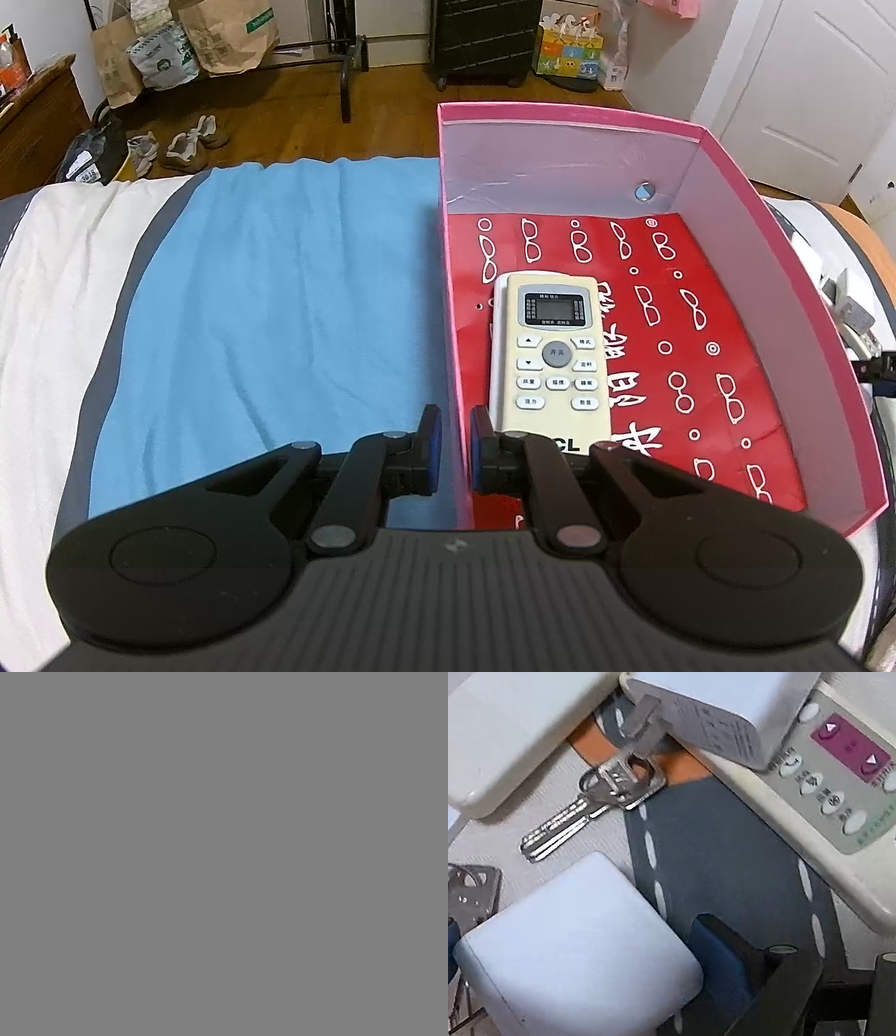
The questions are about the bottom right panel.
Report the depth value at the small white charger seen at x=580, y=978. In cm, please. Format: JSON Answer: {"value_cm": 12.6}
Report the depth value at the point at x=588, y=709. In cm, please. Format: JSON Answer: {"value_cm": 18.9}
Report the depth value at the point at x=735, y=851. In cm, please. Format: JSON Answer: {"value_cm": 17.7}
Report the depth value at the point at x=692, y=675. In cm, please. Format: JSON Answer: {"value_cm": 15.4}
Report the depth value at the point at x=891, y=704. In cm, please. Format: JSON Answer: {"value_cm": 18.0}
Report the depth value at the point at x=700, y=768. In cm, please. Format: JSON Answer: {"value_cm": 19.0}
